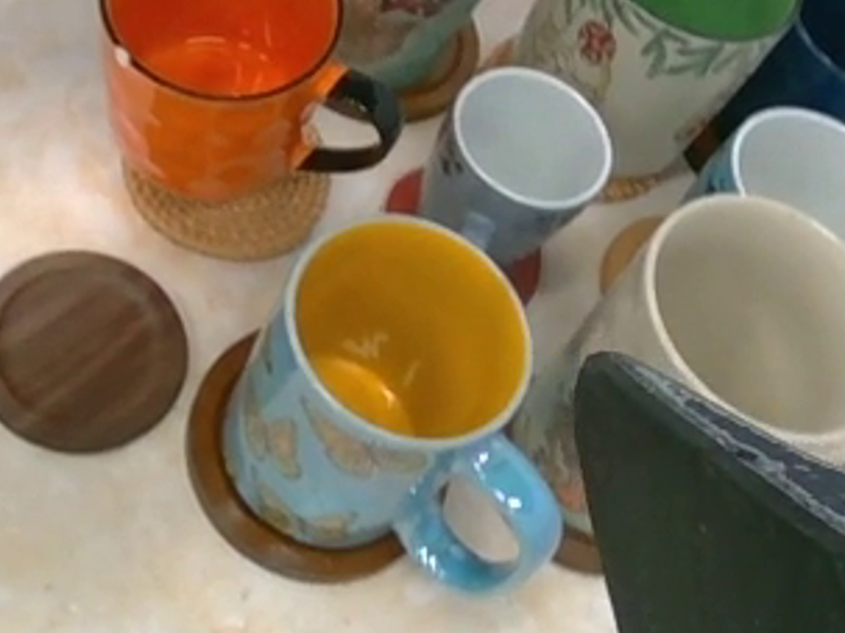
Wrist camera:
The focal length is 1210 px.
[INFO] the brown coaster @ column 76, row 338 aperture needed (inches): 3.5
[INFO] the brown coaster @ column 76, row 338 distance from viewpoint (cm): 49.8
